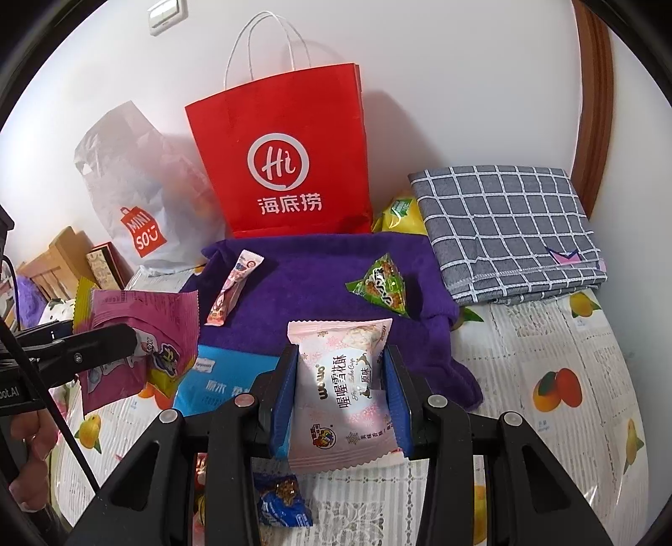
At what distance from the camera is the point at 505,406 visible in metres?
0.204

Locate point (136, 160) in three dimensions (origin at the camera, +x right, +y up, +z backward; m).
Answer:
(-0.295, 0.181, -0.251)

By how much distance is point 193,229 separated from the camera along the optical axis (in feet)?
1.201

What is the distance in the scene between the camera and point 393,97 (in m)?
0.331

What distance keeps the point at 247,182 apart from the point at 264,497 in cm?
36.9

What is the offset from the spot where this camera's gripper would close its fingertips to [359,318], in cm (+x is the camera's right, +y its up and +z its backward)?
(2.1, -0.2, -17.3)

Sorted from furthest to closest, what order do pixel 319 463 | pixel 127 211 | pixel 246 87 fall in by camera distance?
pixel 127 211 → pixel 246 87 → pixel 319 463

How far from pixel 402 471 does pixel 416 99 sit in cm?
49.6

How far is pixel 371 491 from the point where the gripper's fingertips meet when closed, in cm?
15.1

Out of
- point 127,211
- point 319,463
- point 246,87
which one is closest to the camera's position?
point 319,463

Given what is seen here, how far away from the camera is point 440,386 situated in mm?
210

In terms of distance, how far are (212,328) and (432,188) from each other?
0.376 meters

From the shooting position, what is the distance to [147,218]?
325 mm

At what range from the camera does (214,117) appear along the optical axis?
0.820 feet

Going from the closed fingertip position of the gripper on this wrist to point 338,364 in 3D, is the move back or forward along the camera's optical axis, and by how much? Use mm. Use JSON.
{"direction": "back", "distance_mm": 25}

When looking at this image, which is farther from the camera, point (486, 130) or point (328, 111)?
point (486, 130)

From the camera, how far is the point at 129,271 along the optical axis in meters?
0.652

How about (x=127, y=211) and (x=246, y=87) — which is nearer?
(x=246, y=87)

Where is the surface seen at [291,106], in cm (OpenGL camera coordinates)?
(-5.8, 20.9, -24.5)

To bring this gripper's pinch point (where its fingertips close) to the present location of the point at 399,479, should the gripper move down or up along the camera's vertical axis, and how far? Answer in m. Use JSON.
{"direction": "down", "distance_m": 0.134}

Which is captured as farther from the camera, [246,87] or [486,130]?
[486,130]

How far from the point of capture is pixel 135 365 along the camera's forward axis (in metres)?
0.114

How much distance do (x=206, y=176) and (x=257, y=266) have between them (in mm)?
212

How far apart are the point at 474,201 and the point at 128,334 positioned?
43.4 centimetres

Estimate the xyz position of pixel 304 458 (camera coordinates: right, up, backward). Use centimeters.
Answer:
(-1.5, -7.0, -8.8)

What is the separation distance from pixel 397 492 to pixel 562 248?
1.356ft

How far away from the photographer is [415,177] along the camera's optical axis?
37.5 centimetres
